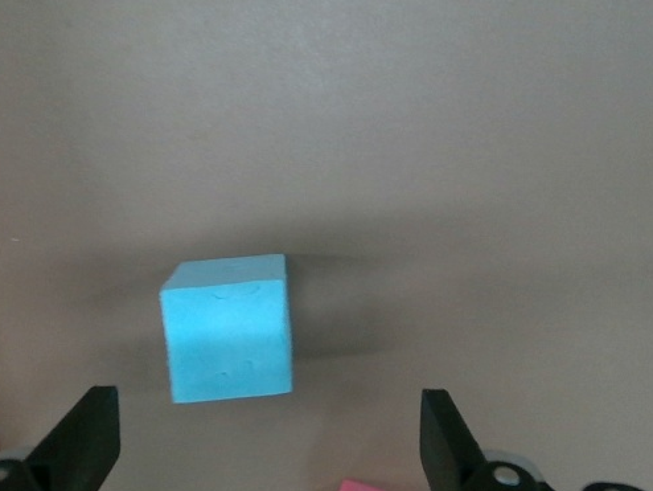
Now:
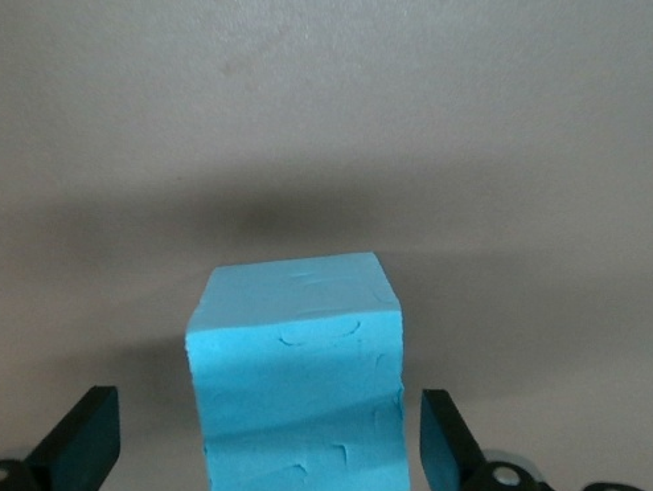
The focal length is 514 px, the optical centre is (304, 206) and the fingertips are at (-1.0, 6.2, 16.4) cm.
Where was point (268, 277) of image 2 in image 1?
[214, 267]
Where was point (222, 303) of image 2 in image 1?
[183, 277]
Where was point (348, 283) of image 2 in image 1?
[259, 269]
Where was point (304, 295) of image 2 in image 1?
[232, 274]
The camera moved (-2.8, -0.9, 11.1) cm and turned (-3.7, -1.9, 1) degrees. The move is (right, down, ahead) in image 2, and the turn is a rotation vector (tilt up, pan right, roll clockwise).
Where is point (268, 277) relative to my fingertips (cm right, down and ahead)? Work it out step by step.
In image 1: (214, 267)
Lens distortion: small
With the camera's turn undone = (214, 267) rotated by (3.7, 1.9, -1) degrees = (233, 235)
Disparity in y = 235 - 277 = -42 px
Pixels from centre = 235 - 206 = 29 px
Depth = (focal length * move down - pixels from centre * move ahead) / disparity = (514 * (-0.9) - 29 * 11.1) / (-42) = (-462.6 - 321.9) / (-42) = -784.5 / (-42) = 18.7 cm
Right of the camera = (x - centre x) * depth / focal length = (268 - 304) * 18.7 / 514 = -1.3 cm
Down from the camera = (y - centre y) * depth / focal length = (277 - 206) * 18.7 / 514 = 2.6 cm
From the fingertips = (right, down, depth) - fingertips = (-1.3, 2.6, 18.7) - (-1.0, 6.2, 16.4) = (-0.3, -3.6, 2.3) cm
Between the fingers? no
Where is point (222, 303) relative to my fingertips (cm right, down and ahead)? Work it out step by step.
In image 1: (183, 277)
Lens distortion: small
With the camera's turn undone = (183, 277) rotated by (3.7, 1.9, -1) degrees = (203, 245)
Disparity in y = 245 - 303 = -58 px
Pixels from centre = 245 - 206 = 39 px
Depth = (focal length * move down - pixels from centre * move ahead) / disparity = (514 * (-0.9) - 39 * 11.1) / (-58) = (-462.6 - 432.9) / (-58) = -895.5 / (-58) = 15.4 cm
Right of the camera = (x - centre x) * depth / focal length = (222 - 304) * 15.4 / 514 = -2.5 cm
Down from the camera = (y - centre y) * depth / focal length = (303 - 206) * 15.4 / 514 = 2.9 cm
From the fingertips = (right, down, depth) - fingertips = (-2.5, 2.9, 15.4) - (-1.0, 6.2, 16.4) = (-1.5, -3.3, -1.0) cm
Between the fingers? no
